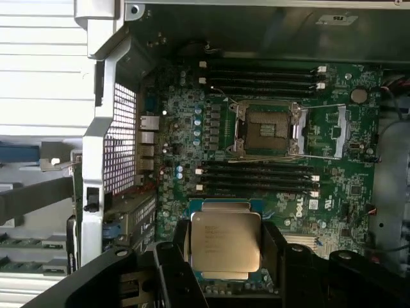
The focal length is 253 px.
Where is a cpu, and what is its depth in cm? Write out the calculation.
Location: (226, 243)
Edge pixels: (222, 200), (222, 279)
Span in the image = 279 − 200 = 79 px
Real span ≈ 4.2 cm
Depth = focal length × real span / span in the image = 253 × 4.2 / 79 = 13.5 cm
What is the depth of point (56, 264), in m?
0.36
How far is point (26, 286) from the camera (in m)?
0.39
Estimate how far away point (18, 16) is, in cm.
36.5
